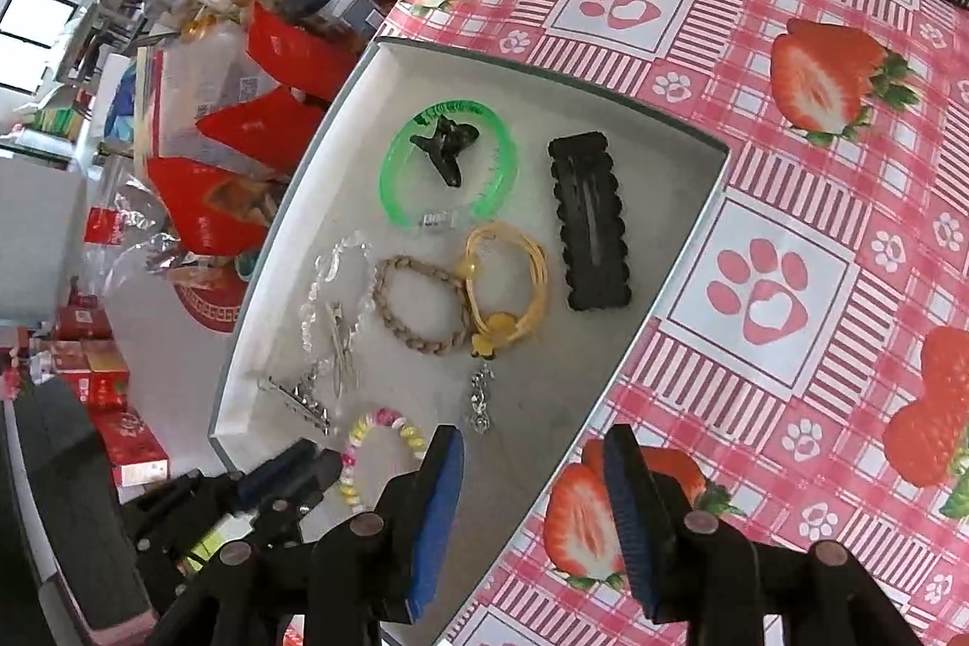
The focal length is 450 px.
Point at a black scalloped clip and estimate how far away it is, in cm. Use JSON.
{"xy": [591, 222], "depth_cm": 19.5}
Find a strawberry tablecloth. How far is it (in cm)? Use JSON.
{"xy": [837, 303], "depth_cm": 16.4}
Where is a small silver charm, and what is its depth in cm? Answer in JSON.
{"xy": [481, 402], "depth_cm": 21.3}
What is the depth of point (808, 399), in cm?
16.7
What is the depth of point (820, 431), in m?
0.164
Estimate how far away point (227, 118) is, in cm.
34.8
